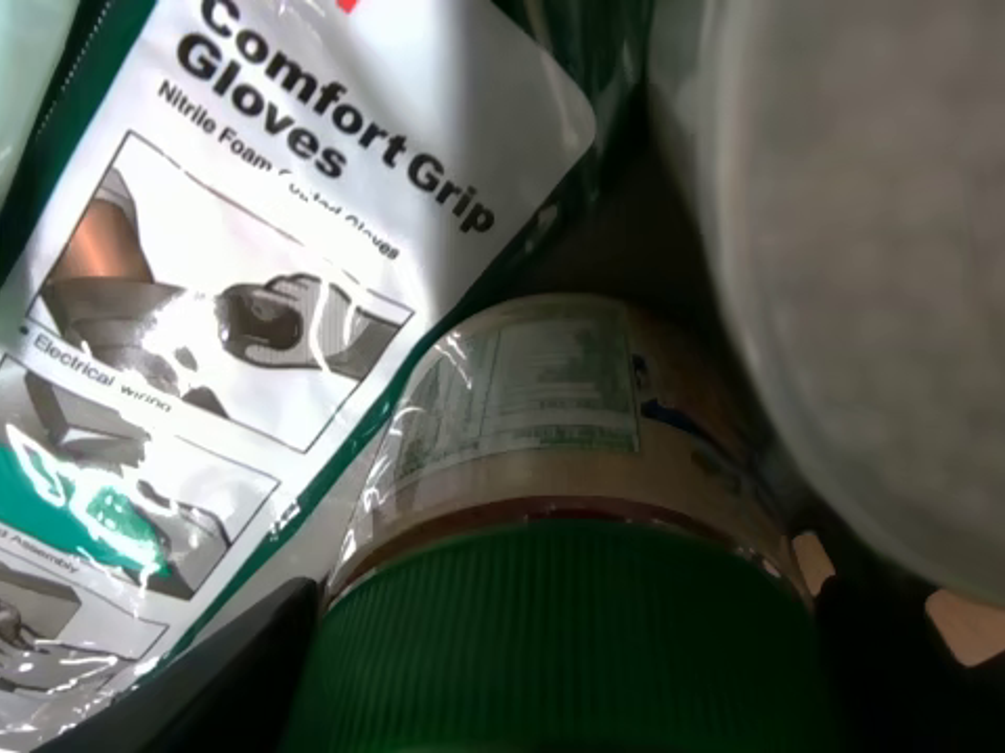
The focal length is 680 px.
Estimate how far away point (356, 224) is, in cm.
10.8
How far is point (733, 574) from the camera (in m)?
0.068
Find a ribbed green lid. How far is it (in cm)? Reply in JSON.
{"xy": [549, 634], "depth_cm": 5.8}
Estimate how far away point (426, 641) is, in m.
0.061
